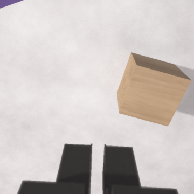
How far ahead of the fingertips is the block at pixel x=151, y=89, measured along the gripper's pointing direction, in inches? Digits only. 3.7
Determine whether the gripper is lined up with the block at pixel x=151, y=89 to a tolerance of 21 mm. nope
